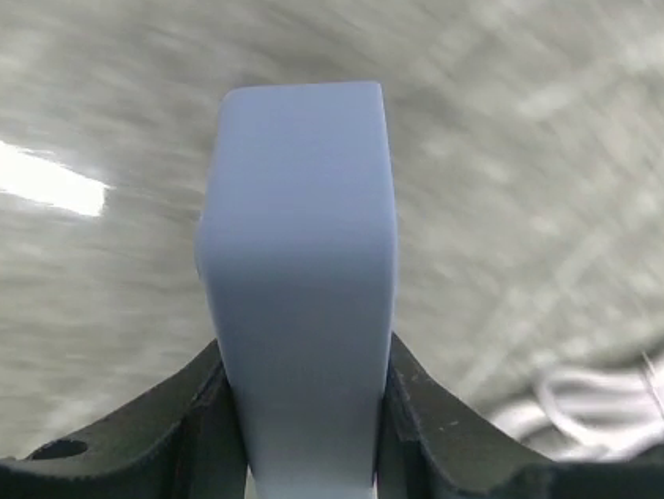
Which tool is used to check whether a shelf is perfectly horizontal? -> A spirit level
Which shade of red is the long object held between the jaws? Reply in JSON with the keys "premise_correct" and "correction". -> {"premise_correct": false, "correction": "The object is not red; it is a pale, slightly purplish blue."}
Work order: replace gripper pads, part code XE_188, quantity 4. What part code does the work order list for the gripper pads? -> XE_188
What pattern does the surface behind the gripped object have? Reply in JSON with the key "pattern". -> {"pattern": "mottled and streaky"}
I want to know how far the spot at (x=302, y=229) is from the camera. Use mm. A rough figure will do. Use a full sentence. -> The estimated depth of the spot at (x=302, y=229) from the camera is 83 mm.
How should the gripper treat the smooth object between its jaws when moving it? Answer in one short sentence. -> Hold it firmly but gently so it doesn't slip or get scratched.
